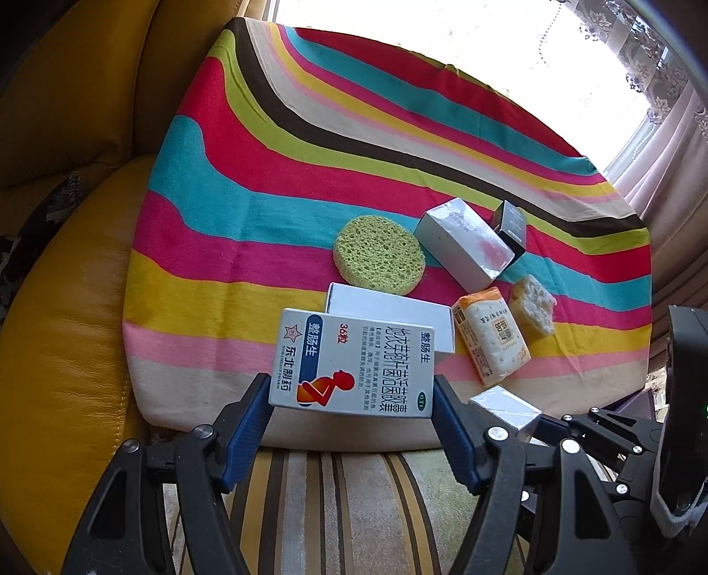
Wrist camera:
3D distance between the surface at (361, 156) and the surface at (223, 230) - 0.209 m
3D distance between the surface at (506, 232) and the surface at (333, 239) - 0.182 m
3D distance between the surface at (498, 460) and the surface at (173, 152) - 0.246 m
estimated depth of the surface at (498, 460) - 0.061 m
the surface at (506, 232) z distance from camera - 0.248 m
